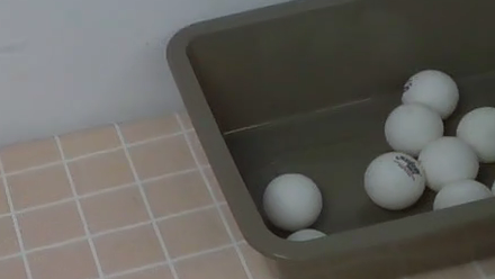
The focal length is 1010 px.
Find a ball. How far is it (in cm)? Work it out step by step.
Position in the image: (393, 174)
Edge pixels: (363, 181), (424, 181)
Size in the image = 424 - 363 = 61 px
Real size ≈ 4.0 cm
Depth = focal length · real size / size in the image = 1010 · 4.0 / 61 = 66.2 cm
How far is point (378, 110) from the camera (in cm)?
79.7
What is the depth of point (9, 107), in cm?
79.0
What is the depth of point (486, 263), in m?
0.688
